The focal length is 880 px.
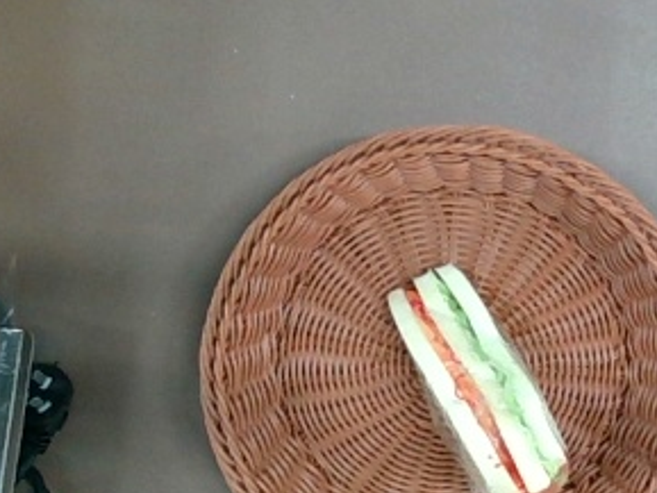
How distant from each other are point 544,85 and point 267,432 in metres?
0.27

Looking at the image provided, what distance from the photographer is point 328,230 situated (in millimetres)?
540

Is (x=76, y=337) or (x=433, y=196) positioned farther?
(x=76, y=337)

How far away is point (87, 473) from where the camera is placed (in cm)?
59.6

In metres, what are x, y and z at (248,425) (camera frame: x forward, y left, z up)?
(0.537, 0.046, -0.108)

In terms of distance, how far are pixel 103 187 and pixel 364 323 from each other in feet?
0.61

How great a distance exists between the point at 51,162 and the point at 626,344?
376 mm

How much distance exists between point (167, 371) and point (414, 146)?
0.731ft

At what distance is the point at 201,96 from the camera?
22.14 inches

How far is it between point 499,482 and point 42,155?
346mm

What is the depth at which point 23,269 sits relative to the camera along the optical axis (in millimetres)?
587

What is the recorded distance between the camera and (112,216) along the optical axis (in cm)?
57.7

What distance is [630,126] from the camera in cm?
53.0

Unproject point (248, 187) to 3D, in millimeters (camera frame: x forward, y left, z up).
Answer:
(564, 47, 36)

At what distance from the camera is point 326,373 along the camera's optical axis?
555 millimetres

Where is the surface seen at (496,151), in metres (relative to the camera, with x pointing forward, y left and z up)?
(0.484, -0.094, 0.053)

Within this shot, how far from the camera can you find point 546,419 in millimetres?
447

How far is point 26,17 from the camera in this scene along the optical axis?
571 millimetres

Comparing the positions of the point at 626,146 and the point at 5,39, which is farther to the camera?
the point at 5,39

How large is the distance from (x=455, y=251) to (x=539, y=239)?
0.171 feet

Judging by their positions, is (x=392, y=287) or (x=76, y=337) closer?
(x=392, y=287)
